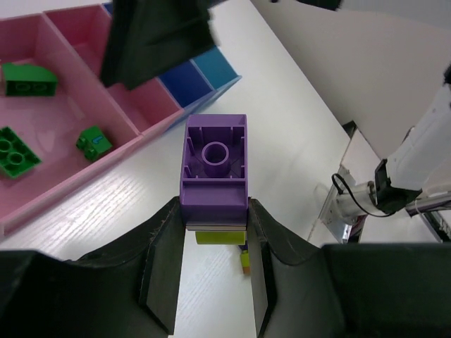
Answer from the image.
> width of the purple lego at (213, 177) less than 16 mm?
No.
> For reaching the yellow-green lego at (204, 237), does the purple lego at (213, 177) go up or down in the picture?
Down.
